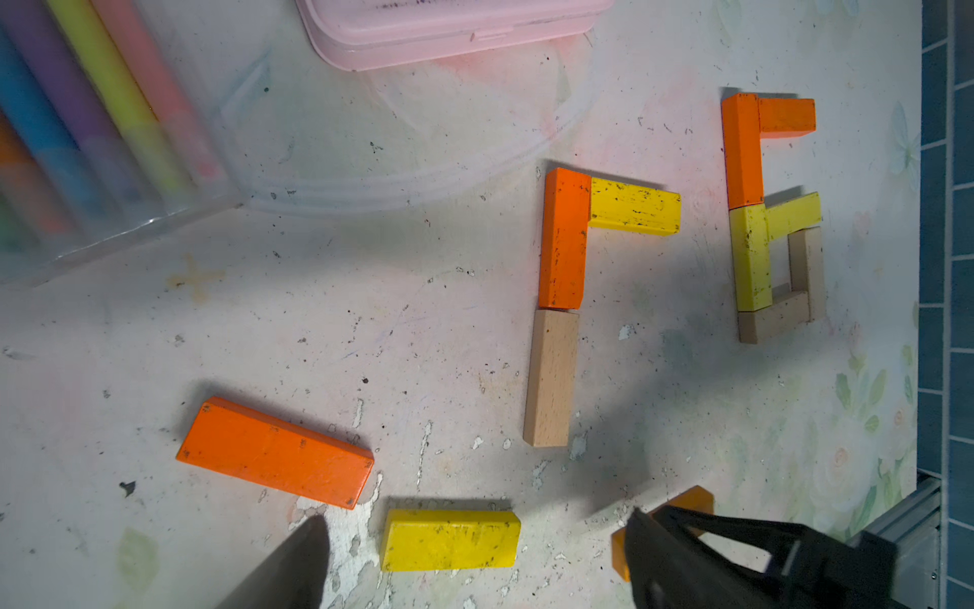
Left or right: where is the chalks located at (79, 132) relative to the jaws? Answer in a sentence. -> Compared with the jaws, the chalks located at (79, 132) is off to the left.
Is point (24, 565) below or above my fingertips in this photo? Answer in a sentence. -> Point (24, 565) appears below the fingertips in the photo.
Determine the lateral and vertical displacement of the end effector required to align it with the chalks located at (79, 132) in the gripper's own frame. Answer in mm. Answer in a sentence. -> Aligning the claw with the chalks located at (79, 132) in the gripper's frame takes 167 millimeters left and 91 millimeters up.
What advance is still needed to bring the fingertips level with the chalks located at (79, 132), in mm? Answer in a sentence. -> The approach-axis offset between the TCP and the chalks located at (79, 132) is 100 millimeters.
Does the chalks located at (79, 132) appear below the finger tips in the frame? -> No.
